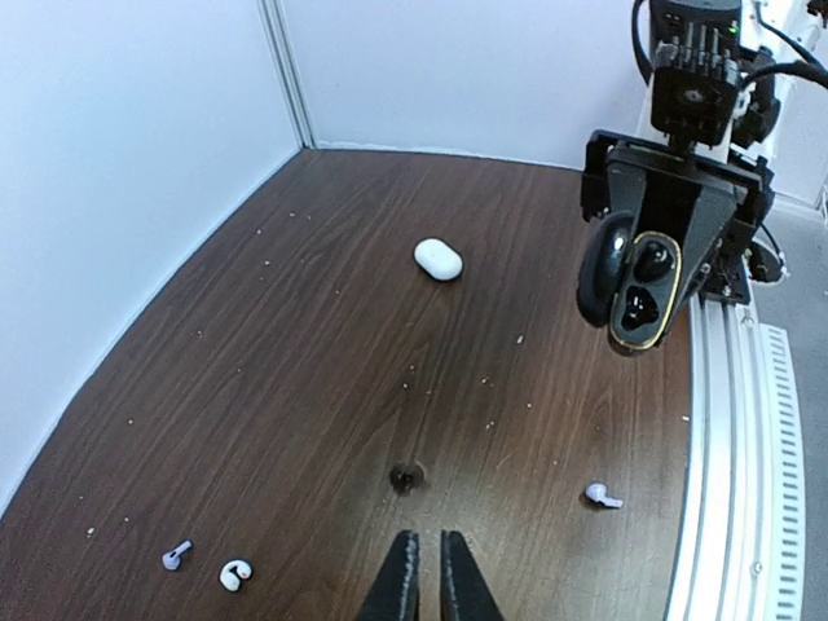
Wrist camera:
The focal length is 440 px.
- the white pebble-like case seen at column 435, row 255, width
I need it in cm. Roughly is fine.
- Around 4 cm, I'd say.
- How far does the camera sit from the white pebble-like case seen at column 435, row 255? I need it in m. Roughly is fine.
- I'd say 0.50 m.
